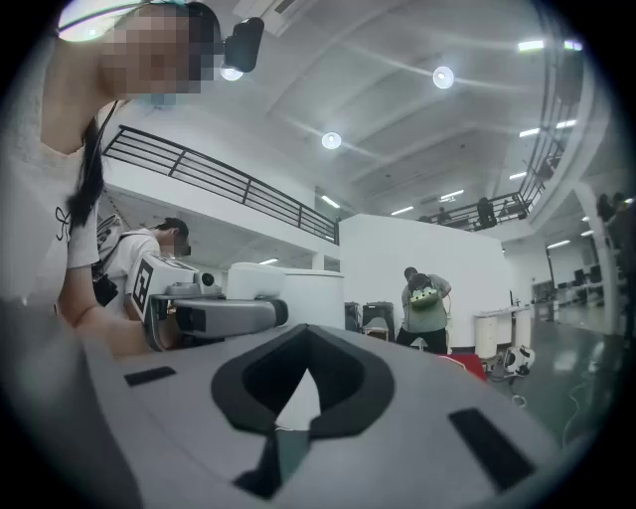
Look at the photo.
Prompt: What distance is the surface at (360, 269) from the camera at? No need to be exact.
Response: 3.9 m

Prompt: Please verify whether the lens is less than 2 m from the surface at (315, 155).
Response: nope

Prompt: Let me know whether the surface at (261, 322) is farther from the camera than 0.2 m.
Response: nope

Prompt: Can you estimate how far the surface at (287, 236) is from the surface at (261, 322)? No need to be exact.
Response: 3.4 m

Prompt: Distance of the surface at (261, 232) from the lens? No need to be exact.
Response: 3.0 m

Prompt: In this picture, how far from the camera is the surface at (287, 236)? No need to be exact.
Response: 3.4 m

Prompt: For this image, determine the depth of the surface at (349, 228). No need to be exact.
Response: 4.6 m

